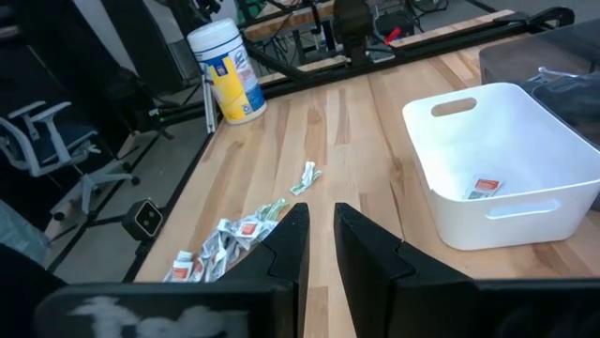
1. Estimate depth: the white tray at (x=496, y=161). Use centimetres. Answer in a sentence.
Seen from the camera, the white tray at (x=496, y=161) lies at a depth of 38.8 centimetres.
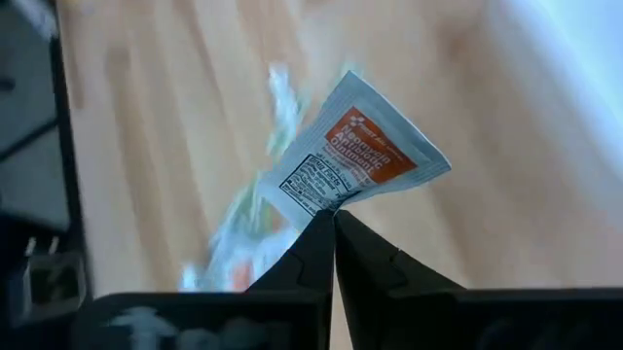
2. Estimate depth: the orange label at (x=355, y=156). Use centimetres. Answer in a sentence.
Seen from the camera, the orange label at (x=355, y=156) lies at a depth of 9.4 centimetres.
